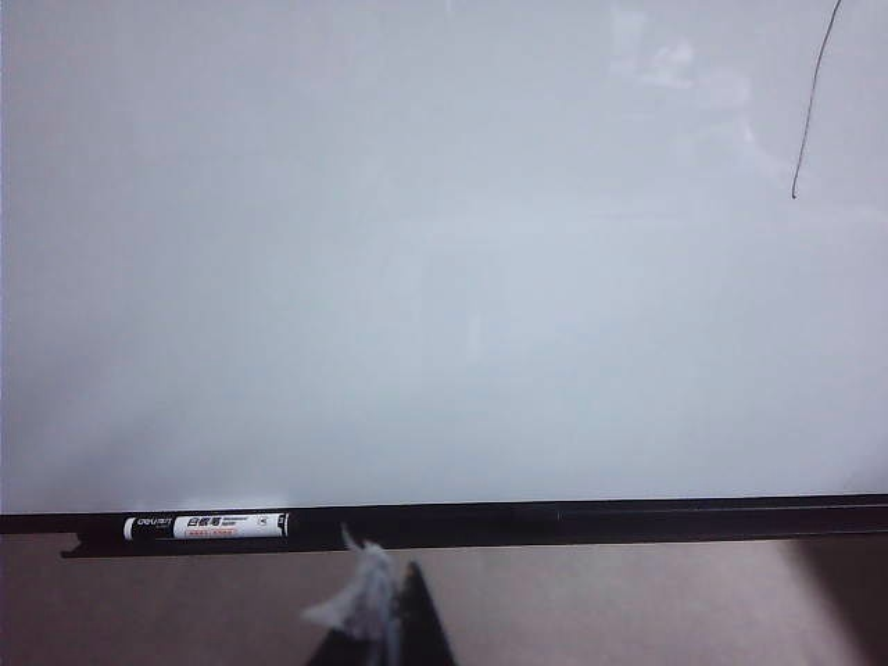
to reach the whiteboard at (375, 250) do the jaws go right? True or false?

false

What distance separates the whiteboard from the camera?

15.2 in

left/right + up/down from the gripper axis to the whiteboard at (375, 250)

1.7 in to the left, then 2.4 in down

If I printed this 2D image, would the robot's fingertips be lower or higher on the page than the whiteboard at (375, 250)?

lower

